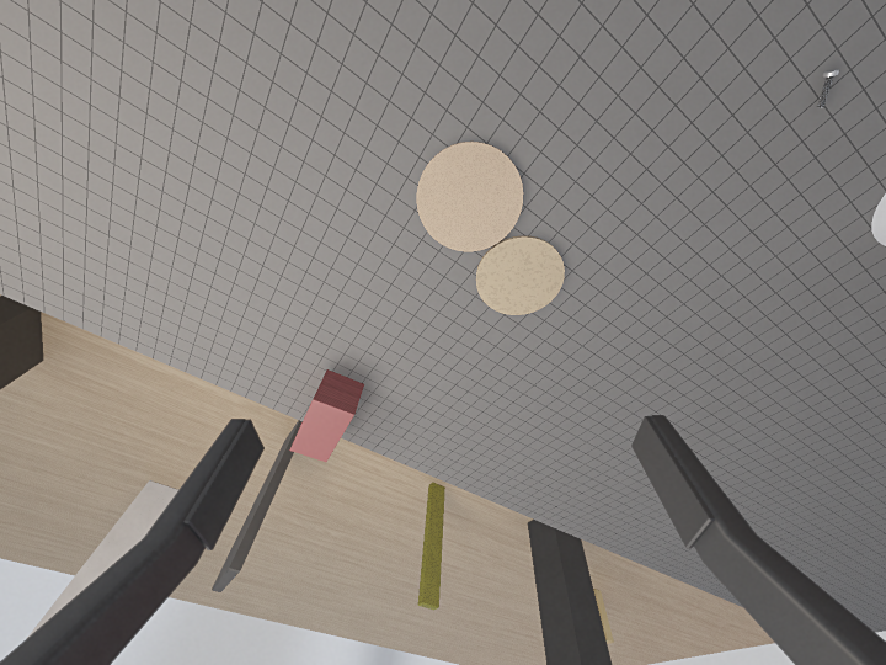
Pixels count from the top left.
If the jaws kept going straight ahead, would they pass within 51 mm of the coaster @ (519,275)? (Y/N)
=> N
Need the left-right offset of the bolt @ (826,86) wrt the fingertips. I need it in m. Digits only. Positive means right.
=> +0.263
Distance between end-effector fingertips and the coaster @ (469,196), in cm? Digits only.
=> 24.9
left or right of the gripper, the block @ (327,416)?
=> left
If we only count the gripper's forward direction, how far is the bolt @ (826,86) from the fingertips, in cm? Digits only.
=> 23.2
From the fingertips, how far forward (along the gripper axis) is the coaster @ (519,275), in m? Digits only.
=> 0.249
